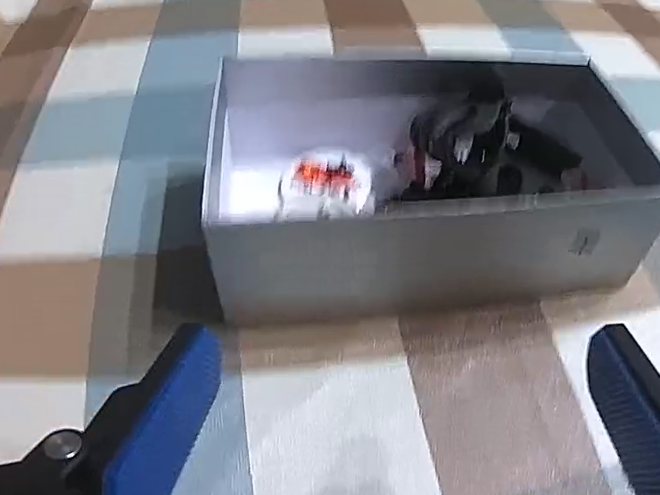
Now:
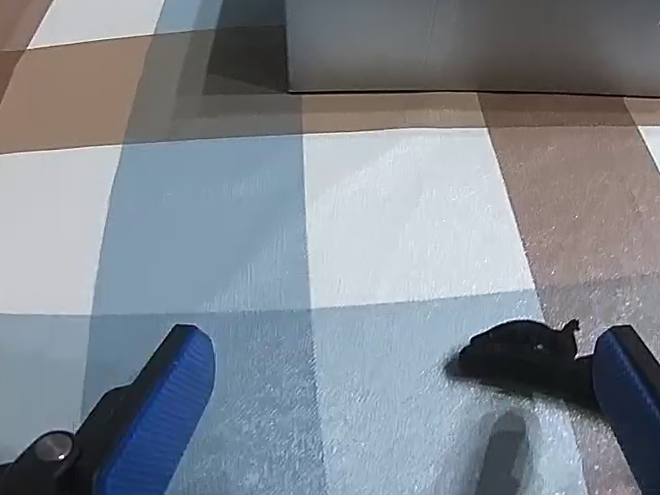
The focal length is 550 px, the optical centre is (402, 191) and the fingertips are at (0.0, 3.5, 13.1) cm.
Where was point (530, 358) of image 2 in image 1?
out of view
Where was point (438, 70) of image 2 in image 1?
[361, 304]
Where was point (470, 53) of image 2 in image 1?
[388, 293]
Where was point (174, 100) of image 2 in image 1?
[126, 335]
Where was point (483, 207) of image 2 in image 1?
[401, 440]
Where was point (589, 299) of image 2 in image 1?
out of view
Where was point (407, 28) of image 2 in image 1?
[327, 283]
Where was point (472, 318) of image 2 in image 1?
out of view
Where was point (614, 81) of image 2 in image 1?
[530, 290]
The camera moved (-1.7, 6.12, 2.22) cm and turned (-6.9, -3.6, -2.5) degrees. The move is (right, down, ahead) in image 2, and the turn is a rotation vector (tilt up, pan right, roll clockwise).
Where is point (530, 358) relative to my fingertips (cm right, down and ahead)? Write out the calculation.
Match in image 1: out of view, so can't triangulate
Depth ≈ 13.1 cm
Right of the camera ≈ 3.2 cm
Down from the camera ≈ 4.2 cm
From the fingertips = (right, down, depth) − fingertips = (3.2, 4.2, 13.1) − (0.0, 3.5, 13.1) = (3.2, 0.7, 0.0) cm
Is that point where the fingertips would close? maybe
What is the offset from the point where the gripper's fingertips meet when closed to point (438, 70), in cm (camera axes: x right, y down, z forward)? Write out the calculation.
Match in image 1: (361, 304)
Lens distortion: small
Corrected for the turn = (361, 304) rotated by (6.9, 3.6, 2.5) degrees = (393, 235)
Disparity in y = 235 − 70 = 165 px
Pixels from centre = 235 − 191 = 44 px
Depth = (focal length × move down − pixels from centre × move ahead) ÷ disparity = (550 × 6.12 − 44 × 2.22) ÷ 165 = (3366 − 97.68) ÷ 165 = 3268.32 ÷ 165 = 19.8 cm
Right of the camera = (x − centre x) × depth ÷ focal length = (438 − 402) × 19.8 ÷ 550 = 1.3 cm
Down from the camera = (y − centre y) × depth ÷ focal length = (70 − 191) × 19.8 ÷ 550 = -4.4 cm
From the fingertips = (right, down, depth) − fingertips = (1.3, -4.4, 19.8) − (0.0, 3.5, 13.1) = (1.3, -7.9, 6.7) cm
Is that point where the fingertips would close? no
